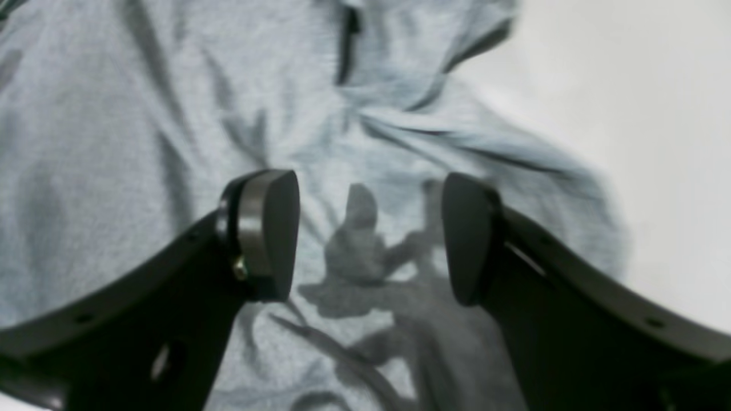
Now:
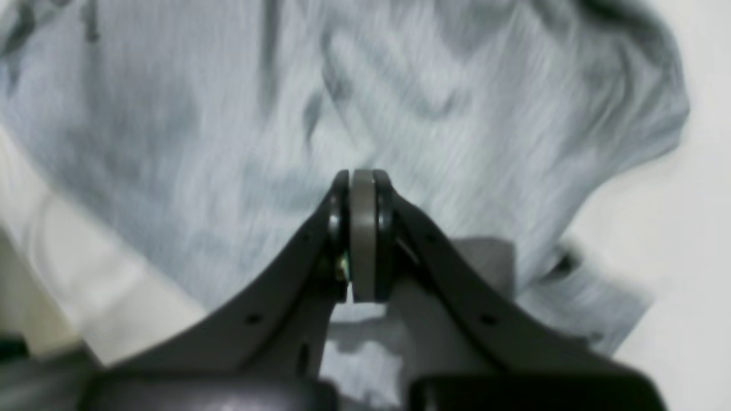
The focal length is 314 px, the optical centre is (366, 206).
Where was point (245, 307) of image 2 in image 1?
on the gripper
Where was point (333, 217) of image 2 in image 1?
on the gripper
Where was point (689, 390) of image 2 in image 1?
out of view
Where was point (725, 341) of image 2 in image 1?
out of view
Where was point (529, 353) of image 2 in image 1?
on the gripper
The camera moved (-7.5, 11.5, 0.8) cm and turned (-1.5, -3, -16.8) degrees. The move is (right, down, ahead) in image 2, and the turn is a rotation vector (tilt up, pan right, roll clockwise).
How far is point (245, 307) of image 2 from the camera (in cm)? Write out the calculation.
Match in image 1: it moves with the camera, so can't triangulate
Estimated depth: about 6.1 cm
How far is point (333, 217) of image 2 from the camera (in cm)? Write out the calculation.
Match in image 1: it moves with the camera, so can't triangulate
Estimated depth: about 9.1 cm
